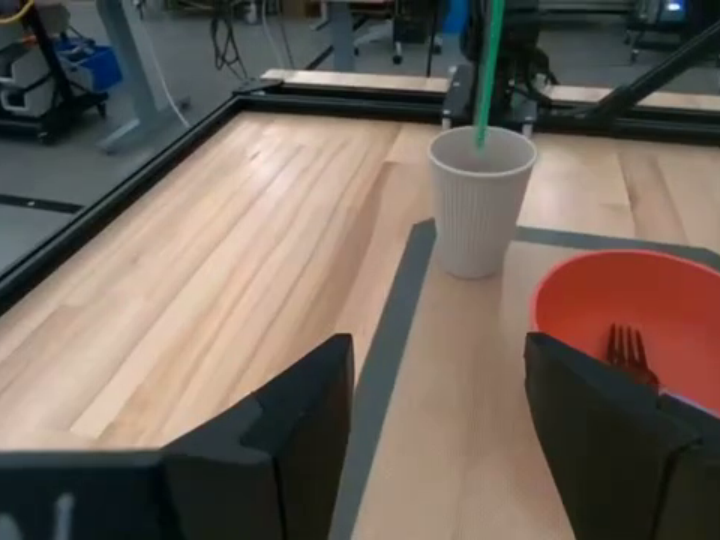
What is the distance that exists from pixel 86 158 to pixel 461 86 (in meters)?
2.52

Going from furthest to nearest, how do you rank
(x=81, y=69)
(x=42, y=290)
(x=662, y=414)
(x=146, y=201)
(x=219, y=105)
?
(x=81, y=69), (x=219, y=105), (x=146, y=201), (x=42, y=290), (x=662, y=414)

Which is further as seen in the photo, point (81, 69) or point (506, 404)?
point (81, 69)

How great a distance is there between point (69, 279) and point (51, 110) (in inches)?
113.72

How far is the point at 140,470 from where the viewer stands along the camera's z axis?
36 millimetres

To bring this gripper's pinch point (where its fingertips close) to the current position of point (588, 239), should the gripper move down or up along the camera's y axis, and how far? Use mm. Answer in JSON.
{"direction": "up", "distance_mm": 49}

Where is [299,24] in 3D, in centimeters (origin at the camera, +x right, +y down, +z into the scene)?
(-44.5, -182.6, 366.3)

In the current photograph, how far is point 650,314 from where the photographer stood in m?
0.33

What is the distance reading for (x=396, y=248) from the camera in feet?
1.49

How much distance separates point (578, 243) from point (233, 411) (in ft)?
1.43

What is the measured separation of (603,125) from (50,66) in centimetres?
301.9

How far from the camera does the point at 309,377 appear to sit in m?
0.08

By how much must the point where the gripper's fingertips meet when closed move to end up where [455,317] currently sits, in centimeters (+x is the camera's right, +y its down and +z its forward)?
(5.7, 1.7, 27.3)

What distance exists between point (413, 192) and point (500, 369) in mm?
249

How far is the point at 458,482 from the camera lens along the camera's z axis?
27.9cm

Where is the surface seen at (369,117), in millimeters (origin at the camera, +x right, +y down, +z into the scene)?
(15, -214, 684)

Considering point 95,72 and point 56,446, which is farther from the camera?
point 95,72

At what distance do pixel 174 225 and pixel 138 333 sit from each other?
150mm

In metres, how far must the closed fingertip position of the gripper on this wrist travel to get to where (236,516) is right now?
0.07

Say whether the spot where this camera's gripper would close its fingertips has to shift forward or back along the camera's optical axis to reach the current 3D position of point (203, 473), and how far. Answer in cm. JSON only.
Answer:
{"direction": "back", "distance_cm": 6.5}

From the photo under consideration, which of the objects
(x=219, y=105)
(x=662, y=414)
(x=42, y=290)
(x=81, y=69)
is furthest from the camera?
(x=81, y=69)

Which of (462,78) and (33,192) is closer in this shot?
(462,78)

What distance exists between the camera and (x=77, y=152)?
106.18 inches

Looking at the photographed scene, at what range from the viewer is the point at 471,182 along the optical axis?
1.119ft

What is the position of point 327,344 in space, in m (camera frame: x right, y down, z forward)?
(-0.006, 0.015, 0.099)

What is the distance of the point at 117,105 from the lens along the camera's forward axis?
3161 mm

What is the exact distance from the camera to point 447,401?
32.2cm
